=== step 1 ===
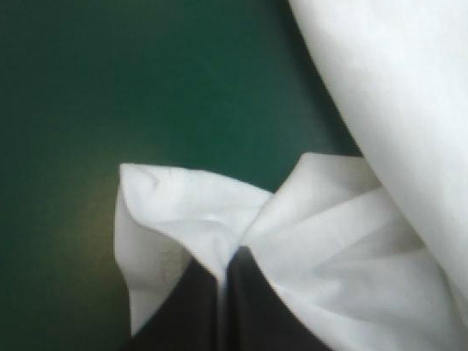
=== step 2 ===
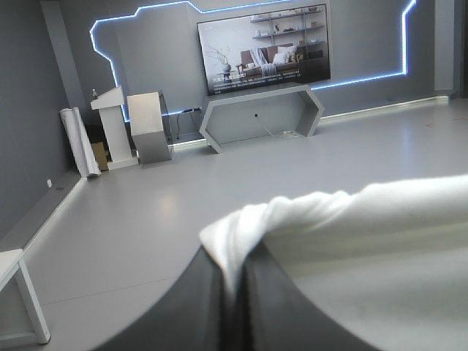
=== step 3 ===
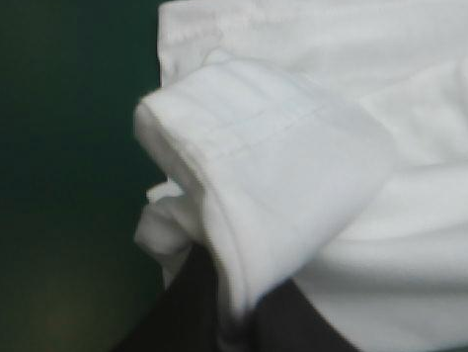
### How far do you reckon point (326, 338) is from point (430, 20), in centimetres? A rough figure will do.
22 cm

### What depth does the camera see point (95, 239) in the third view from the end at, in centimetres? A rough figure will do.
15 cm

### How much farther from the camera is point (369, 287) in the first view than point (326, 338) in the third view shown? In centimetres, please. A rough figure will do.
5 cm

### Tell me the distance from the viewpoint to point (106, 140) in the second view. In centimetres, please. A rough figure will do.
558 cm

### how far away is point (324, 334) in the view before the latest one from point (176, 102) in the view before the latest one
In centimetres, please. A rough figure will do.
586 cm

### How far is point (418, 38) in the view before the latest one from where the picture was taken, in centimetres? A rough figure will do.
575 cm

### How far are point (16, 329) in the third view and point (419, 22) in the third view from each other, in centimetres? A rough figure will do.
25 cm

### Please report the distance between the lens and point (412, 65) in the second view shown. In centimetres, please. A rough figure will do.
588 cm

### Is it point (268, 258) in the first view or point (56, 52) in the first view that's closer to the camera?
Point (268, 258) in the first view

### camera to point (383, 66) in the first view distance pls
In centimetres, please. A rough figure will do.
13 cm

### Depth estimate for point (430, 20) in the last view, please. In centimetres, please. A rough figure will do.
25 cm

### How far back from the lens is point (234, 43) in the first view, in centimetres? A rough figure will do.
15 cm

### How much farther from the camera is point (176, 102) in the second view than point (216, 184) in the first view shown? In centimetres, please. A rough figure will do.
564 cm

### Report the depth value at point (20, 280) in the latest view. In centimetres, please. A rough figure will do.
25 cm

